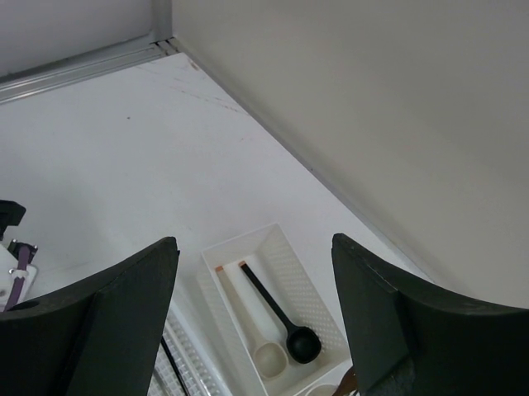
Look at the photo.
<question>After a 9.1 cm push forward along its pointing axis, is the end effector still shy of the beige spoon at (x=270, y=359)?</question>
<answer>Nope</answer>
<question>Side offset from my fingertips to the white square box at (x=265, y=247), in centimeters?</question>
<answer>0.5 cm to the right</answer>
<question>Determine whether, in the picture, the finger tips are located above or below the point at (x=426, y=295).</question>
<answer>Above</answer>
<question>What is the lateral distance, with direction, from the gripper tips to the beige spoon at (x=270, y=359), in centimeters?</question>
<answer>1.2 cm to the right</answer>
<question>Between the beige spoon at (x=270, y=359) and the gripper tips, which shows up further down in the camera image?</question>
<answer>The beige spoon at (x=270, y=359)</answer>
